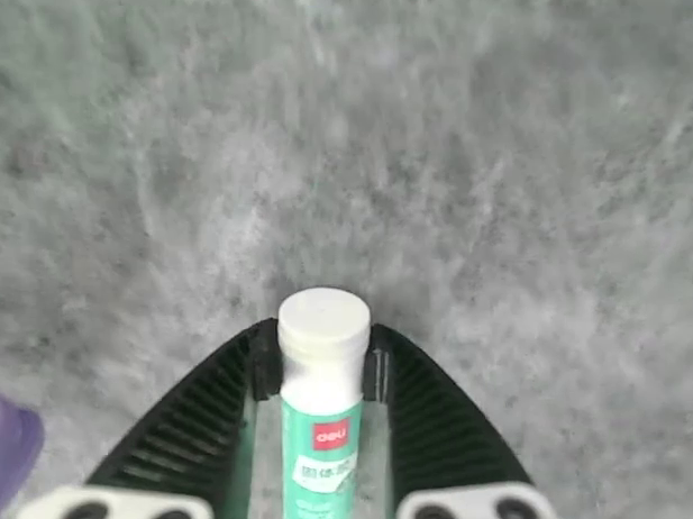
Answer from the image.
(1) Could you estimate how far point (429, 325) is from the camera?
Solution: Approximately 5.3 in.
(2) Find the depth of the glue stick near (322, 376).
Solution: Approximately 4.4 in.
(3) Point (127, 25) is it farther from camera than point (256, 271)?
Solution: No.
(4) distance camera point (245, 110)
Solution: Approximately 4.3 in.
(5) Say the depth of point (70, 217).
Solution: Approximately 4.9 in.
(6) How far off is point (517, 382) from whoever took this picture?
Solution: Approximately 5.5 in.
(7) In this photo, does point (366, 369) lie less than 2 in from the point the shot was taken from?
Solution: No.
